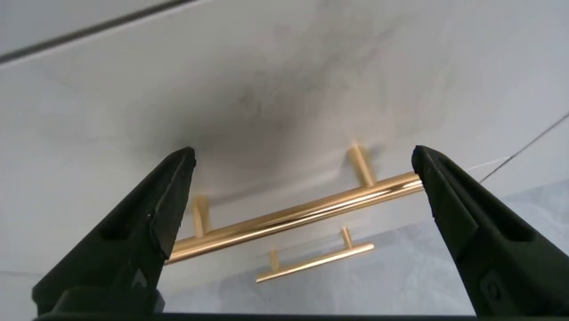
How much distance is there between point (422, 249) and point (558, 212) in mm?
271

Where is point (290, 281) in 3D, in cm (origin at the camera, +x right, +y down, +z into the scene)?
(1.2, 24.2, 58.2)

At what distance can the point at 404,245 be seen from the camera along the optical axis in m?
0.574

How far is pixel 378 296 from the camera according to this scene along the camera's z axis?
0.548 meters

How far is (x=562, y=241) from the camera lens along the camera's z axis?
537mm

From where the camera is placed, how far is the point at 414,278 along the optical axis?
0.550 m

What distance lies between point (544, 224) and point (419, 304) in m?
0.288

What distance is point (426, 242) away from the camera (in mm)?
569

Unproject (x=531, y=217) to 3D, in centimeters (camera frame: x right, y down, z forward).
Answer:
(48.4, 11.1, 56.4)

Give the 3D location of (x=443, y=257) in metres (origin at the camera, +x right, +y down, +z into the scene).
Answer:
(0.307, 0.186, 0.556)

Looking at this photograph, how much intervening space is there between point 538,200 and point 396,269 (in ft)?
1.036

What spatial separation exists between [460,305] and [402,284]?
0.102m

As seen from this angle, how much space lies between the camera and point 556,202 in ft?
1.849

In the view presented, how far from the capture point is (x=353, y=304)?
551 millimetres

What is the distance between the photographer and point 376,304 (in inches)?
21.41

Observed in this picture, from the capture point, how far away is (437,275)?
546mm
